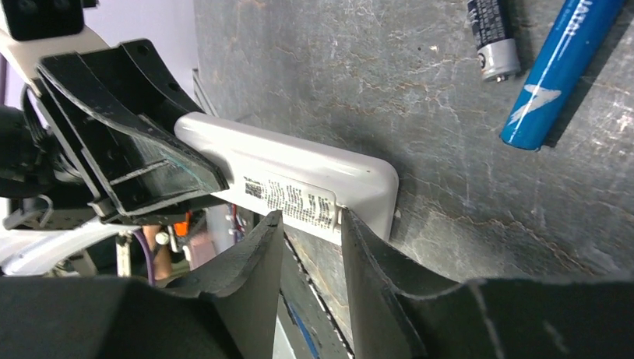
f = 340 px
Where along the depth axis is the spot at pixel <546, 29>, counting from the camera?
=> around 8.8 cm
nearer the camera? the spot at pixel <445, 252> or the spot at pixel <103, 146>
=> the spot at pixel <445, 252>
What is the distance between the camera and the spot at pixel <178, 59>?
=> around 63.0 cm
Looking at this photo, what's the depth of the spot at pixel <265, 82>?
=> around 28.9 cm
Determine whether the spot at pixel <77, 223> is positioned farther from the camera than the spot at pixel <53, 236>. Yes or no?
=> no
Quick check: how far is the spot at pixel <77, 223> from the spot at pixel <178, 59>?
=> around 41.2 cm
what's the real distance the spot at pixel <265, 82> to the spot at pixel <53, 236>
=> around 32.4 cm
